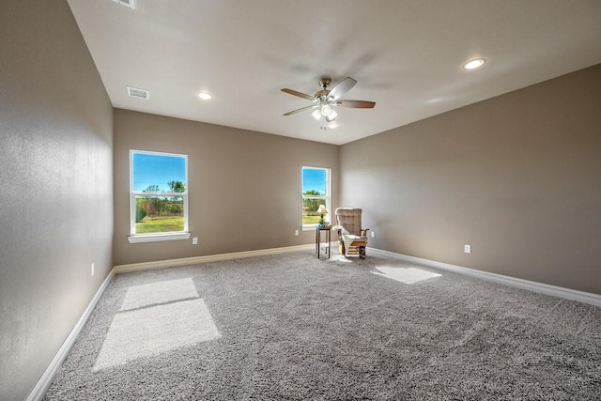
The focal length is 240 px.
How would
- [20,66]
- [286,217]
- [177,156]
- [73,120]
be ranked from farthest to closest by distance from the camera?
[286,217], [177,156], [73,120], [20,66]

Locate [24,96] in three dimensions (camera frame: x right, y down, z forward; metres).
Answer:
(-1.49, -0.56, 1.32)

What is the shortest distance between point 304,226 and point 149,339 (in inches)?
161

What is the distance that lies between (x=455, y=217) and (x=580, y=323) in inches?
75.4

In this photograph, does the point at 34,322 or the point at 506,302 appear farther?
the point at 506,302

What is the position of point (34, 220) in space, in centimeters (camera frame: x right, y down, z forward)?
(-153, 11, 141)

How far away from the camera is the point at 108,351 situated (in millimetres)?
1862

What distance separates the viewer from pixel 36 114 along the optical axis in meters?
1.43

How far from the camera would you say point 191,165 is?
4508mm

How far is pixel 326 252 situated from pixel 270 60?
13.2ft

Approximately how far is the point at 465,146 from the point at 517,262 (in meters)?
1.83

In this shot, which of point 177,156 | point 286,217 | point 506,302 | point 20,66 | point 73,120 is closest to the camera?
point 20,66

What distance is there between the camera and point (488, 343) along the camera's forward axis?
200 centimetres

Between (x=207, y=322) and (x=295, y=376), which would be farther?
(x=207, y=322)

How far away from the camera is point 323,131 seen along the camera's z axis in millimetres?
5227

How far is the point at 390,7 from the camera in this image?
191 centimetres

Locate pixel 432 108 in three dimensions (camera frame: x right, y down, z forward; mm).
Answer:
(2145, -1496, 3979)

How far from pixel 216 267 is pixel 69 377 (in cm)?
264

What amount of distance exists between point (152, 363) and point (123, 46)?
283cm

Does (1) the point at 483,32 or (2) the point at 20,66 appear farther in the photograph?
(1) the point at 483,32

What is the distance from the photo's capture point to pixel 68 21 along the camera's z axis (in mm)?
1912

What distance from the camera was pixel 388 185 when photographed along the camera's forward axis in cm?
514

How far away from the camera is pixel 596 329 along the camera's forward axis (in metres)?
2.22
